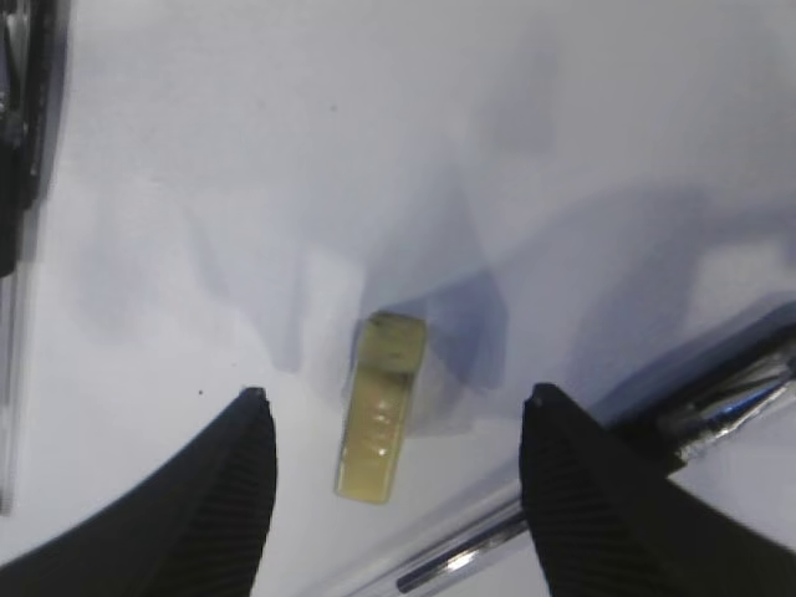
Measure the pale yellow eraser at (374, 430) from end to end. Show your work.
Physical size: about 3.8 cm
Opposite edges: (361, 500), (398, 313)
Apparent size = sqrt((398 - 361)^2 + (500 - 313)^2) = 191 px
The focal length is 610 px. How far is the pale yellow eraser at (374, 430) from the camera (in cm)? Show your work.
Depth = focal length * physical size / apparent size = 610 * 3.8 / 191 = 12.1 cm
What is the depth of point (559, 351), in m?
0.128
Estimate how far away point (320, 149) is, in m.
0.120
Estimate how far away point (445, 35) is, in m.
0.109
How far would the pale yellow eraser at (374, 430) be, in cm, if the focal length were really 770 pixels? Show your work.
Depth = focal length * physical size / apparent size = 770 * 3.8 / 191 = 15.3 cm
